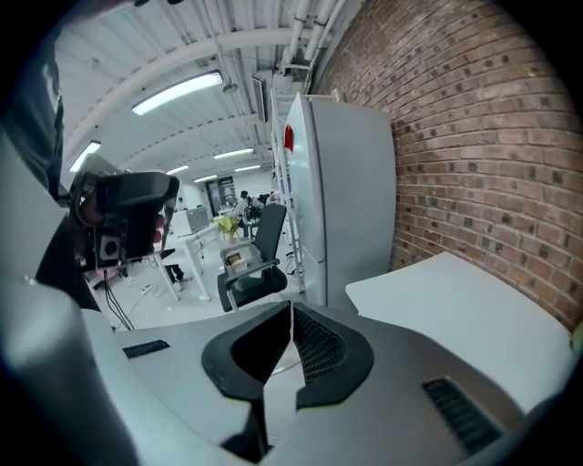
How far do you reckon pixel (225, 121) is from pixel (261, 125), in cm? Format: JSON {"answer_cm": 85.8}
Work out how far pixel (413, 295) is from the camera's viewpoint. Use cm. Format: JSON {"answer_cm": 32.0}
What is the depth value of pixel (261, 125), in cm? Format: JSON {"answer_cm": 272.1}
